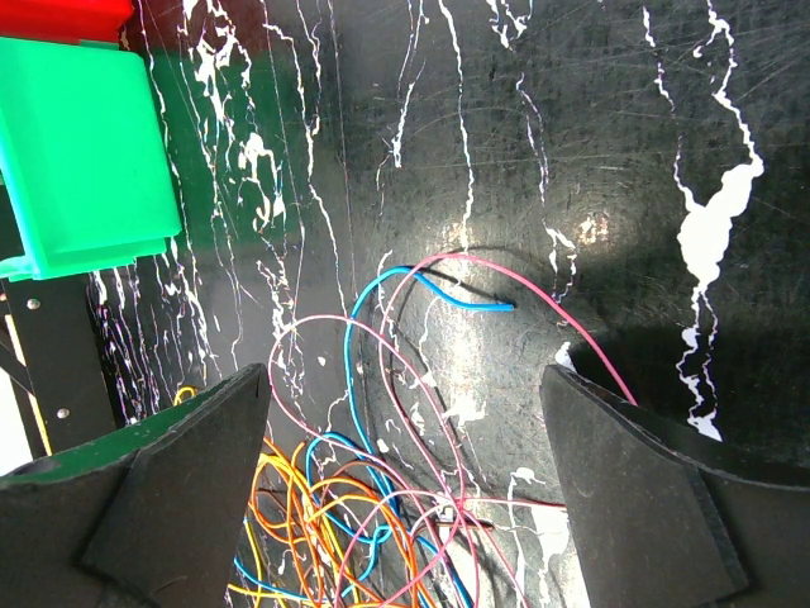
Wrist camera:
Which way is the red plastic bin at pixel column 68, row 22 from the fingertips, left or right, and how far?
0.177 m to the left

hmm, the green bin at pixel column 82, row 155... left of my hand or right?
left

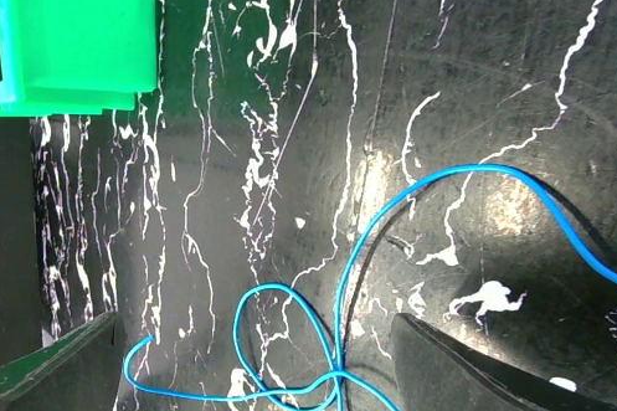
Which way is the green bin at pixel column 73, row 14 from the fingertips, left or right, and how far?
0.087 m to the left

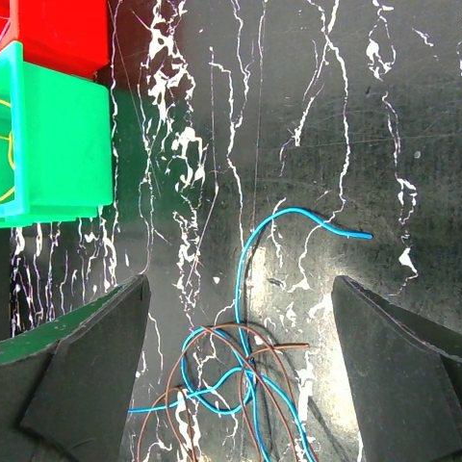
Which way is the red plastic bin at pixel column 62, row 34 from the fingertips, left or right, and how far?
0.139 m to the left

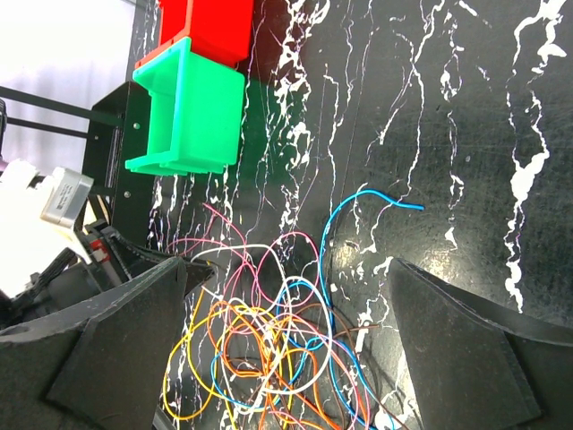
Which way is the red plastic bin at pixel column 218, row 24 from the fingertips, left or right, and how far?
0.071 m to the left

